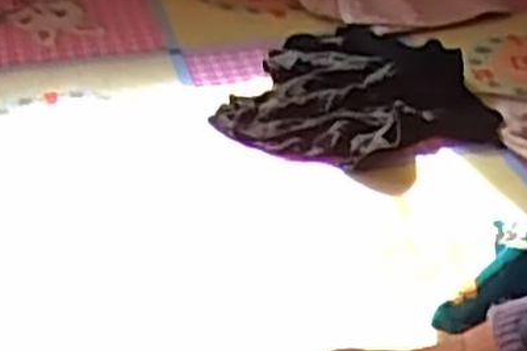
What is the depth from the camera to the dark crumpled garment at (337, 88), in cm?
115.6
